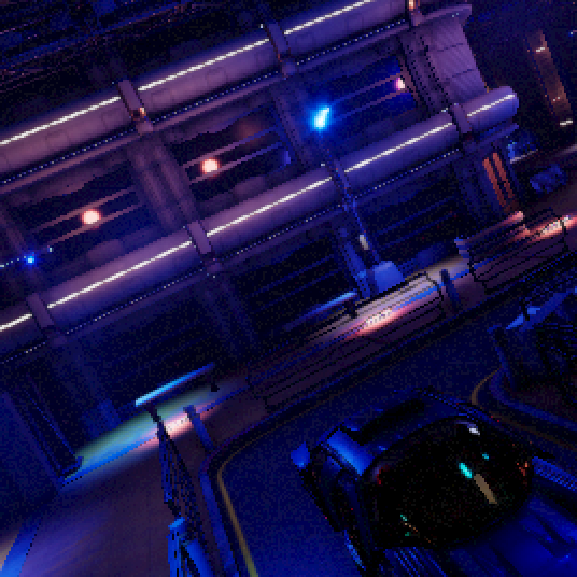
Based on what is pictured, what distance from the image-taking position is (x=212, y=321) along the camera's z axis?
2290cm

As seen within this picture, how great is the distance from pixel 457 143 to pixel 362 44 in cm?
464

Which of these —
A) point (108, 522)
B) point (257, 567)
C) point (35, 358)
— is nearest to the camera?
point (257, 567)

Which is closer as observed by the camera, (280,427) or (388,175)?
(280,427)

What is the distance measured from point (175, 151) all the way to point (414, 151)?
25.9 feet

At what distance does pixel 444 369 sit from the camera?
44.4 ft

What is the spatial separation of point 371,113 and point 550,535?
67.9ft

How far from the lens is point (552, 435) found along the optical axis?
352 inches

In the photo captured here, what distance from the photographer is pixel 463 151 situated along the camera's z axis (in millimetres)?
23603

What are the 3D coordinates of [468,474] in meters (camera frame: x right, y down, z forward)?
(1.60, 1.65, 5.90)

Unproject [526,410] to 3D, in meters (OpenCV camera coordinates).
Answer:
(3.46, 1.77, 9.59)

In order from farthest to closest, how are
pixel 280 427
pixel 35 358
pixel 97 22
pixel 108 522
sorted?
1. pixel 35 358
2. pixel 97 22
3. pixel 280 427
4. pixel 108 522

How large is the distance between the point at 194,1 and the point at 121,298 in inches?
348

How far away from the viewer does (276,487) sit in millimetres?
11795

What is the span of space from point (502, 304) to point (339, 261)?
8.67 metres

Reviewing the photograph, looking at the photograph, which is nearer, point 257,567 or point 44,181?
point 257,567

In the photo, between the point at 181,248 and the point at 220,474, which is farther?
the point at 181,248

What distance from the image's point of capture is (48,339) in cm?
2110

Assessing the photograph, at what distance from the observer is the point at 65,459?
19.3m

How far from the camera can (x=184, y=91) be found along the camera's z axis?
854 inches

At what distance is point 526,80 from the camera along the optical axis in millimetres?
48424

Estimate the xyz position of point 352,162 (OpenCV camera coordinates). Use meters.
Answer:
(2.20, -4.12, 22.73)

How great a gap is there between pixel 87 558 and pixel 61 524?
9.78 feet
